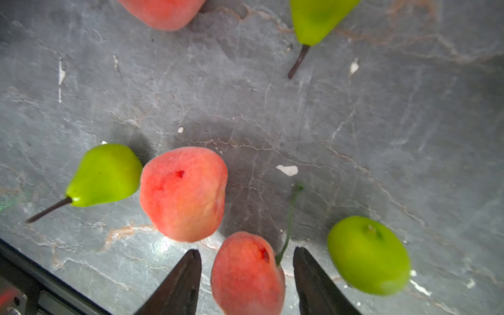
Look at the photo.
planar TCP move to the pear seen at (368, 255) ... Right: 2.1 in, then up: 0.8 in
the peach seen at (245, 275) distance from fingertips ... 0.9 in
